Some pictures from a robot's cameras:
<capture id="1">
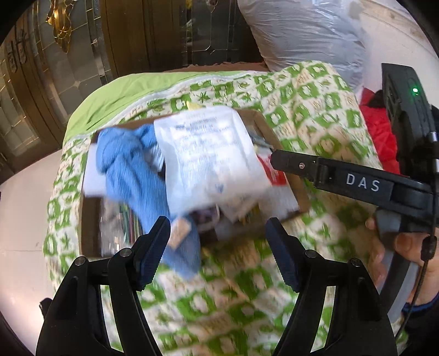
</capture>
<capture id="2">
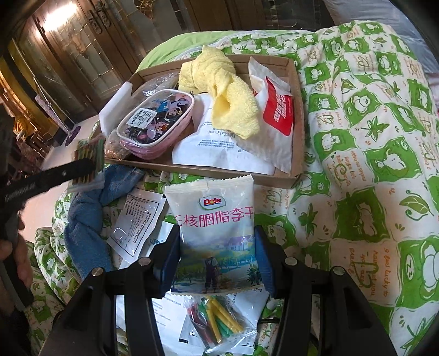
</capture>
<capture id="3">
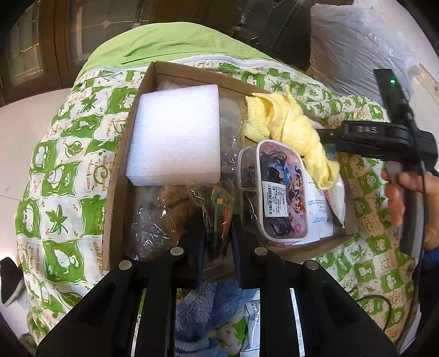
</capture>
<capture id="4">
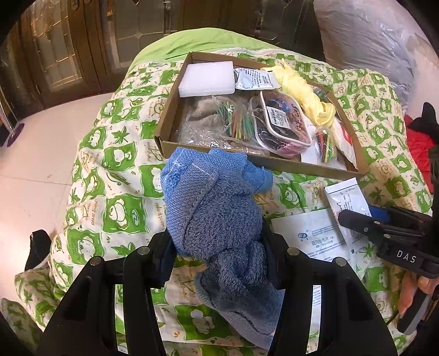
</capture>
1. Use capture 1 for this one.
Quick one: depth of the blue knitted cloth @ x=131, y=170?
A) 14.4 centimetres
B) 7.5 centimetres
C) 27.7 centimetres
A)
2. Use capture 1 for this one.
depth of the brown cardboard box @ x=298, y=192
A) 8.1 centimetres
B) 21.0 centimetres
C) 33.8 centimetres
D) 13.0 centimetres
B)
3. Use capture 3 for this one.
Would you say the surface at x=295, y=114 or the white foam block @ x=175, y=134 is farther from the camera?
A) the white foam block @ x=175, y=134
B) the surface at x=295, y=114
B)
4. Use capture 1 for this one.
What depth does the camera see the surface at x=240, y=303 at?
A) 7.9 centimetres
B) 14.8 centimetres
B)
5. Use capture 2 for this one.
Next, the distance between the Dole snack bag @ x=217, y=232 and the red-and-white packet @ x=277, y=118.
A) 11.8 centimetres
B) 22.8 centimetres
A)
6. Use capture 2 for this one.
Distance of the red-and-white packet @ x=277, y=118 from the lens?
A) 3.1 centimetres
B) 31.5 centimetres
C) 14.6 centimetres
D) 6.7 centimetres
C)
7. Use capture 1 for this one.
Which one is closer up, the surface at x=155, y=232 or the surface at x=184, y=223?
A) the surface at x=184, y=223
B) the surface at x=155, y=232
B)
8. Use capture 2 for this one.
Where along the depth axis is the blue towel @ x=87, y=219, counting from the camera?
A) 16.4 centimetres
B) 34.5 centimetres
A)
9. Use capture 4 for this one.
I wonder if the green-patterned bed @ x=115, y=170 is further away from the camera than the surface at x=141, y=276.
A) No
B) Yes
B)
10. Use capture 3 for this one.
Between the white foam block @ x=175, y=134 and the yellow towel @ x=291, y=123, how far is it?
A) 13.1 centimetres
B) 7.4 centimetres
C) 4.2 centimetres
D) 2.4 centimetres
A)
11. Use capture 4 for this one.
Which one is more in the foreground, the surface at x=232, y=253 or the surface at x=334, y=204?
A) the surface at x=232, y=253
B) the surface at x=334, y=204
A)
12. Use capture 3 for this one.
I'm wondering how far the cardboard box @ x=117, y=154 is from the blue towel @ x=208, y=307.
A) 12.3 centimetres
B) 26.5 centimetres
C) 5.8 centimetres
A)
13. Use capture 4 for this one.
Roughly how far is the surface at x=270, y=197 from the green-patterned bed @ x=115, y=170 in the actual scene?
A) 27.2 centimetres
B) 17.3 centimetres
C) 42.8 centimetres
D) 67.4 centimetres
B)
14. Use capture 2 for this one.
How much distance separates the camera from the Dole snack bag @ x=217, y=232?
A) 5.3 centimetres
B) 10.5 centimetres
B)
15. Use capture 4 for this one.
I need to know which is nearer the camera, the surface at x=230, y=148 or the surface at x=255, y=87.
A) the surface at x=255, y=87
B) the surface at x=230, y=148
B)
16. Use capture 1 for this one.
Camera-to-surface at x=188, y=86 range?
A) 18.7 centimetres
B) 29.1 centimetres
B)
